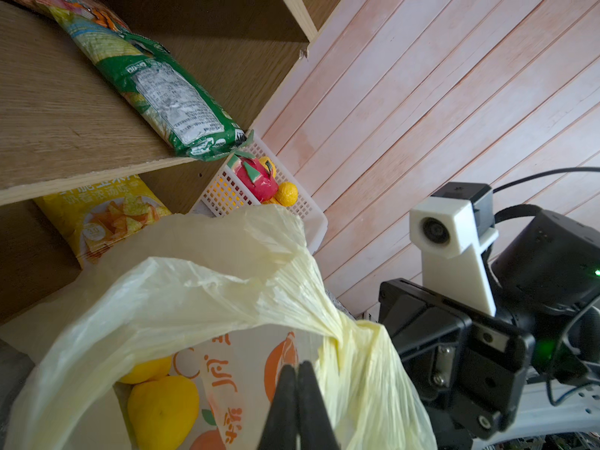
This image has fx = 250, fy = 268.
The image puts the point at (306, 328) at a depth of 12 cm.
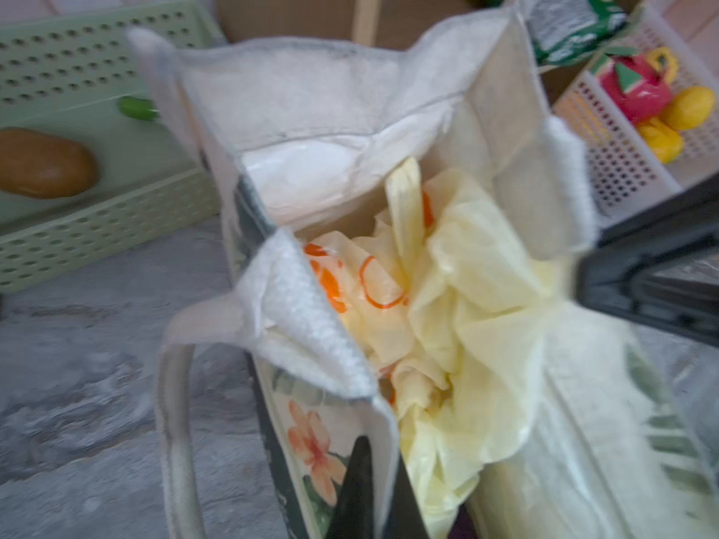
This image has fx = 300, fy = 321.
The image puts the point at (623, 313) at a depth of 8 cm.
